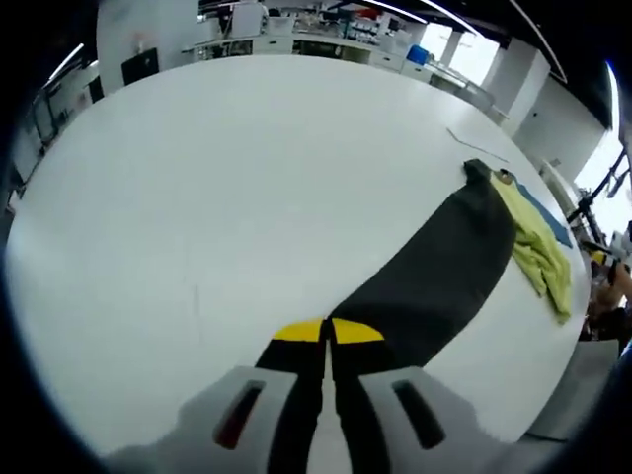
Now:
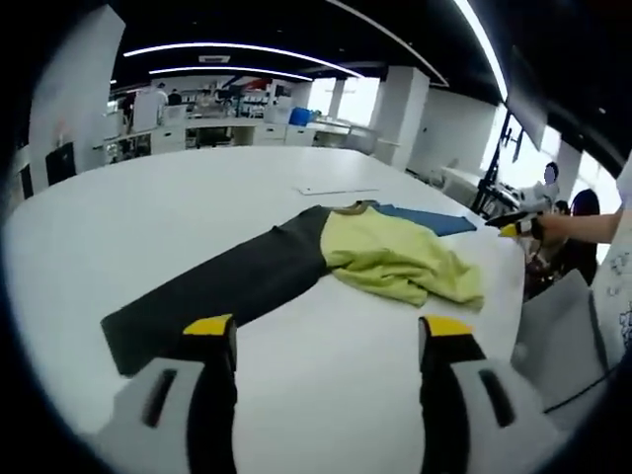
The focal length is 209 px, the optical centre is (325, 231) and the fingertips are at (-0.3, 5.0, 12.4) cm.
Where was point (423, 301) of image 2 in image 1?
[543, 293]
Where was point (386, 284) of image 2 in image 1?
[529, 264]
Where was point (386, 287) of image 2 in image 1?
[529, 266]
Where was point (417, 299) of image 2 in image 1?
[541, 290]
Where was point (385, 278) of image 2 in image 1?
[531, 259]
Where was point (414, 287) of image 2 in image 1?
[541, 278]
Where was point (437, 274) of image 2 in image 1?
[557, 276]
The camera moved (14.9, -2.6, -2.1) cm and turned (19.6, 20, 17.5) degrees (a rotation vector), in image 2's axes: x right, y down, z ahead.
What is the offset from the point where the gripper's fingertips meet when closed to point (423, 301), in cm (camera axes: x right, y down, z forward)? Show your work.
Same point in image 1: (543, 293)
Lens distortion: too large to triangulate
Depth ≈ 27.7 cm
Right of the camera ≈ 14.7 cm
Down from the camera ≈ 10.5 cm
From the fingertips = (right, down, depth) - fingertips = (14.7, 10.5, 27.7) - (-0.3, 5.0, 12.4) = (15.0, 5.5, 15.3) cm
Between the fingers? no
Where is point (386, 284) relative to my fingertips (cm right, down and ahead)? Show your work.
Same point in image 1: (529, 264)
Lens distortion: too large to triangulate
Depth ≈ 28.9 cm
Right of the camera ≈ 8.9 cm
Down from the camera ≈ 7.8 cm
From the fingertips = (right, down, depth) - fingertips = (8.9, 7.8, 28.9) - (-0.3, 5.0, 12.4) = (9.2, 2.8, 16.5) cm
Between the fingers? no
